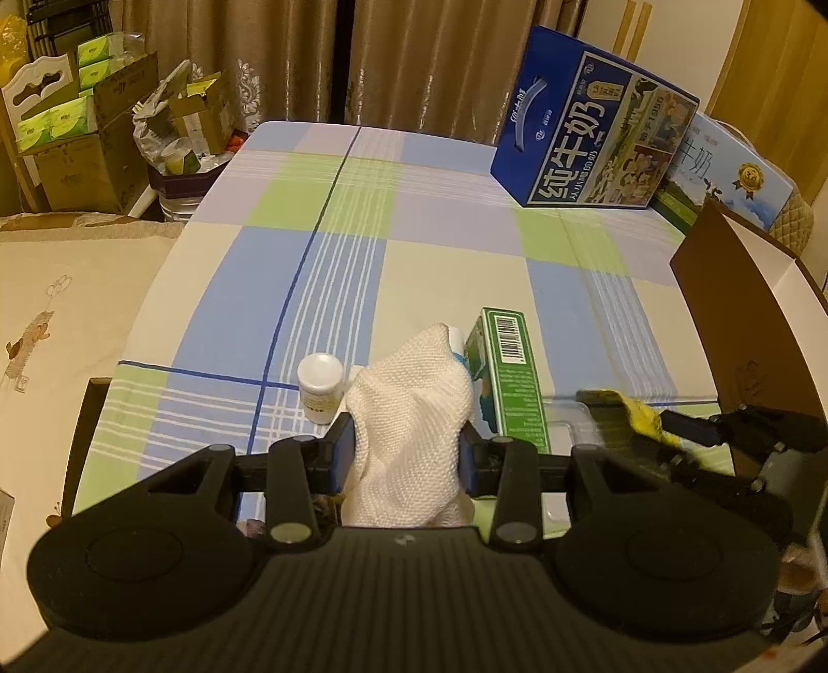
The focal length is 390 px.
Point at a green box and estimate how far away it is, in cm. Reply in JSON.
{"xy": [510, 384], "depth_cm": 22.0}
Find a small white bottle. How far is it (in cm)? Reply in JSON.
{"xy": [321, 384], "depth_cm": 21.7}
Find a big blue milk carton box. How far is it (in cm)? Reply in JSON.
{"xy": [590, 150], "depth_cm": 40.8}
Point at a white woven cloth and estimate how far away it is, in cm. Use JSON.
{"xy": [408, 414], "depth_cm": 13.9}
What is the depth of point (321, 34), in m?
1.03
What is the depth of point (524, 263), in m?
0.38
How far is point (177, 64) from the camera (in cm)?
106.7
